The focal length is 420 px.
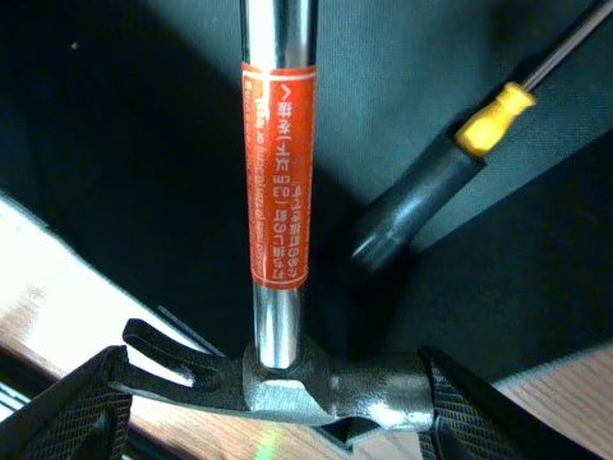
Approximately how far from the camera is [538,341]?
0.110 m

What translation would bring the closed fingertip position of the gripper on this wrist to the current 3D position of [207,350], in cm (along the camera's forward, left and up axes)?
(2.9, 2.1, -0.2)

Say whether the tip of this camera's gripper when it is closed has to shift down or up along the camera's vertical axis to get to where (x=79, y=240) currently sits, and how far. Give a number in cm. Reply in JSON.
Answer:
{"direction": "up", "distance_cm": 3.1}

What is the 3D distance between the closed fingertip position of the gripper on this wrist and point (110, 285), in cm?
5.3

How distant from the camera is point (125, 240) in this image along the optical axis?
0.401 feet

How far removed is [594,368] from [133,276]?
8.43 inches

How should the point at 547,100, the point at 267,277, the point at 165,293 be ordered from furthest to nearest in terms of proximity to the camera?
the point at 547,100 > the point at 165,293 > the point at 267,277

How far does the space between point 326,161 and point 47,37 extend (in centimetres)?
11.5

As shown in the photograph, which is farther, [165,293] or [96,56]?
[96,56]

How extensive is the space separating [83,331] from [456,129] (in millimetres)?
248

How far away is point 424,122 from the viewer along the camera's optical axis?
6.04 inches

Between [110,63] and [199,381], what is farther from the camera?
[110,63]

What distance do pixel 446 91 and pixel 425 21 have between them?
2.4cm

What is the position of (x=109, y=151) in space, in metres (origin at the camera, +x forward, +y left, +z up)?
(0.138, 0.069, 0.027)

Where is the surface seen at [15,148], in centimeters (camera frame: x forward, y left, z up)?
(11.1, 8.4, 2.3)

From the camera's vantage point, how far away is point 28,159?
113 millimetres

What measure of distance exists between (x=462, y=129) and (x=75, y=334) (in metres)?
0.259

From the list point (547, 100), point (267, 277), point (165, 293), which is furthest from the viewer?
point (547, 100)

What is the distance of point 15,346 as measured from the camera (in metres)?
0.285

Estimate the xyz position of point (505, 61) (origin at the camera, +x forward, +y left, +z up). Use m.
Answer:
(0.139, -0.064, 0.054)

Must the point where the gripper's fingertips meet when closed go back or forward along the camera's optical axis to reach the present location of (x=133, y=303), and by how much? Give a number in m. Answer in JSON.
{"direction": "forward", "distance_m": 0.020}

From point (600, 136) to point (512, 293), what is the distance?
0.065 metres

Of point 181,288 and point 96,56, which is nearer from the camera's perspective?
point 181,288

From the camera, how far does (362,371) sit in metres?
0.089

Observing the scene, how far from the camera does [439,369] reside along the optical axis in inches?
3.23

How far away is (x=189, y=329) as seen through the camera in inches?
4.74

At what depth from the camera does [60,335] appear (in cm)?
26.6
